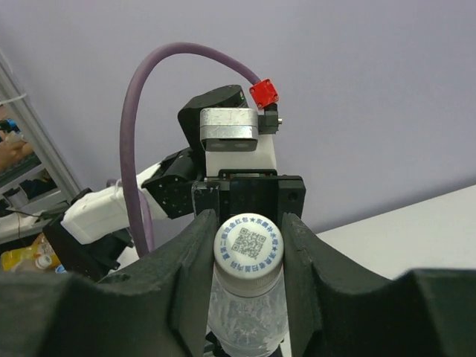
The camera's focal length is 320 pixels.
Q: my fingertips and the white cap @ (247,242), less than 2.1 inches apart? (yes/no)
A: Yes.
